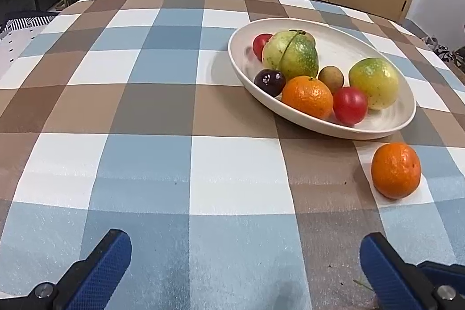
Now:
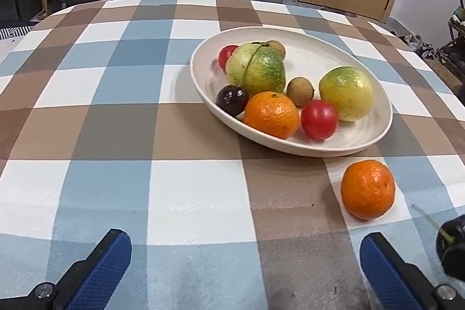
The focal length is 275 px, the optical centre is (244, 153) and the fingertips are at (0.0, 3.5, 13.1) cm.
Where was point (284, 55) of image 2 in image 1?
[315, 45]
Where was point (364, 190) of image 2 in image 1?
[394, 169]
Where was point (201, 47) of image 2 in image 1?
[236, 34]
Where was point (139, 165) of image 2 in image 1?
[179, 140]
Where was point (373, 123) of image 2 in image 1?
[398, 112]
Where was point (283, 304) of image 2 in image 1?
[320, 274]
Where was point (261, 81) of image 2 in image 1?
[297, 66]
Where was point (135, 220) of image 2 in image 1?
[177, 191]
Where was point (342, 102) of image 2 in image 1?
[371, 90]
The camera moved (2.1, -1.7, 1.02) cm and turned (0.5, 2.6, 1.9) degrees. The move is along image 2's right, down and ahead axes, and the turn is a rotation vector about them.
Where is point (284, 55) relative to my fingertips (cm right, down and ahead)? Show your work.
In image 1: (315, 45)
Lens distortion: too large to triangulate
Estimated depth: about 32.5 cm
Right of the camera: about 5.0 cm
Down from the camera: about -12.2 cm
From the fingertips = (right, down, depth) - fingertips = (5.0, -12.2, 32.5) - (0.0, 3.5, 13.1) = (5.0, -15.7, 19.4) cm
Between the fingers? no
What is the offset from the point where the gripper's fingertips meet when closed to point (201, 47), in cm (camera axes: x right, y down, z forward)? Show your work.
In image 1: (236, 34)
Lens distortion: too large to triangulate
Estimated depth: about 29.2 cm
Right of the camera: about -4.8 cm
Down from the camera: about -12.0 cm
From the fingertips = (right, down, depth) - fingertips = (-4.8, -12.0, 29.2) - (0.0, 3.5, 13.1) = (-4.8, -15.5, 16.1) cm
Between the fingers? no
